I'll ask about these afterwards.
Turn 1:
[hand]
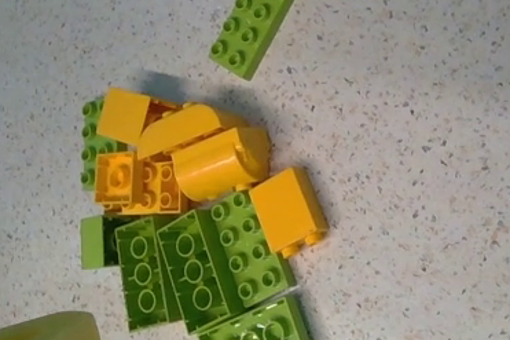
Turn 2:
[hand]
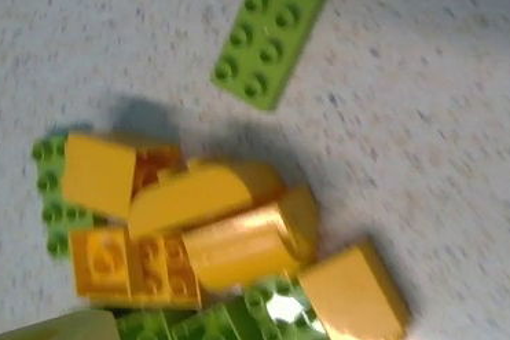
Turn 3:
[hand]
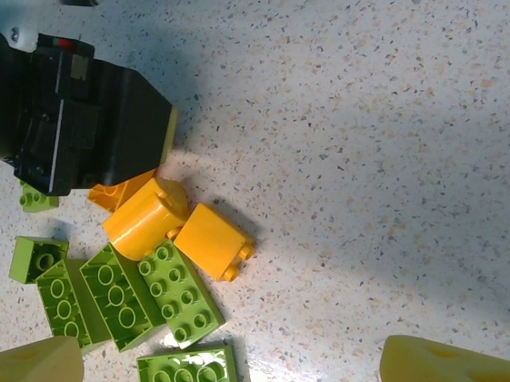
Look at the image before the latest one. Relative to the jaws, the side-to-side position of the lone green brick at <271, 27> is 29 mm left.
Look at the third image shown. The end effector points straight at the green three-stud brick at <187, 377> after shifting 25 mm left and 109 mm down.
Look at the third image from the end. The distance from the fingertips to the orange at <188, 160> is 227 mm.
